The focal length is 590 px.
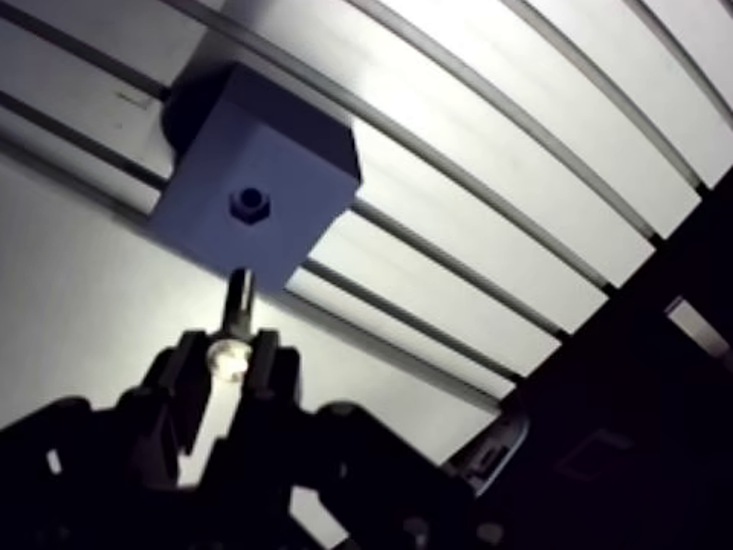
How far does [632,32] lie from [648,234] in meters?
0.15

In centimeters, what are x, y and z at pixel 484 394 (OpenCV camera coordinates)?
(9.2, 9.2, 44.1)

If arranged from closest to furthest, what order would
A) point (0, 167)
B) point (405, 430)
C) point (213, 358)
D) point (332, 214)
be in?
point (213, 358)
point (332, 214)
point (0, 167)
point (405, 430)

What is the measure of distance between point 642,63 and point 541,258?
0.14 meters

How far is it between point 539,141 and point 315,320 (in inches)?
7.16

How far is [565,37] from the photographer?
296mm

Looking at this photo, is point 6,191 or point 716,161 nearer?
point 6,191

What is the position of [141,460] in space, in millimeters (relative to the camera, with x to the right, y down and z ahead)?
(-45, 37, 107)

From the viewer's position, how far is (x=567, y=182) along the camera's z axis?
0.35 meters

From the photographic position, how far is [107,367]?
0.38m

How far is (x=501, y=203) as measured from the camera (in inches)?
14.22

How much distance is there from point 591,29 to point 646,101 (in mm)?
60

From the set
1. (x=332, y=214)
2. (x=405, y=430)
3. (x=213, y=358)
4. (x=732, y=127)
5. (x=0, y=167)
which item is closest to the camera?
(x=213, y=358)

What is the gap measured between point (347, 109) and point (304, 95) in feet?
0.09

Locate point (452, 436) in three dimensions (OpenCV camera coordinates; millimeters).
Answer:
(69, 127, 449)

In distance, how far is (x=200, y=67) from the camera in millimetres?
289

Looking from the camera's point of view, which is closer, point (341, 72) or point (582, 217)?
point (341, 72)

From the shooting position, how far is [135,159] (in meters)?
0.31

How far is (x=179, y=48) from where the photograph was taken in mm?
282

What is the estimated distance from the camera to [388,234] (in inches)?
14.03

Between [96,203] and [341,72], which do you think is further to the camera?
[96,203]

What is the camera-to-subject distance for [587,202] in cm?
35.4

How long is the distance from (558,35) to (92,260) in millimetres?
309
